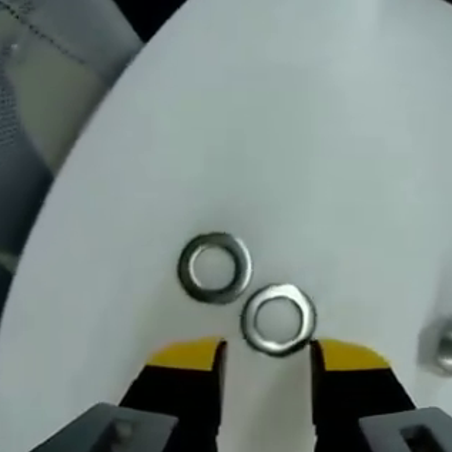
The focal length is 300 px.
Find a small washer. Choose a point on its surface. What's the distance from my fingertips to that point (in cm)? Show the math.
Where the fingertips would meet: at (267, 347), depth ≈ 12.5 cm
Small washer: at (216, 295), depth ≈ 13.5 cm
Ahead = object depth - fingertip depth = 13.5 - 12.5 = 1.0 cm
Right of the fingertips ≈ -2.4 cm
Down from the fingertips ≈ -2.1 cm
Distance = √(ahead² + right² + down²) = √(1.0² + (-2.4)² + (-2.1)²) = 3.3 cm
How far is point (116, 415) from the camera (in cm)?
5.7
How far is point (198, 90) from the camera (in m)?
0.181
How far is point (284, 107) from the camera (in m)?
0.177
